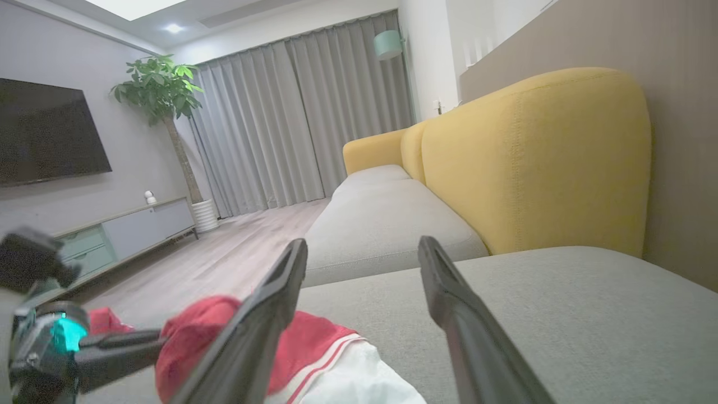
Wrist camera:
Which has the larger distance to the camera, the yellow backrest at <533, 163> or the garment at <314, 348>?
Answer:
The yellow backrest.
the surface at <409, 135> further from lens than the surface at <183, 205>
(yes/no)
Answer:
No.
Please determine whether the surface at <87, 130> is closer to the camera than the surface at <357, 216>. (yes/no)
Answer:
No.
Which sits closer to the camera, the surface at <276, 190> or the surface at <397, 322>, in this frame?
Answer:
The surface at <397, 322>.
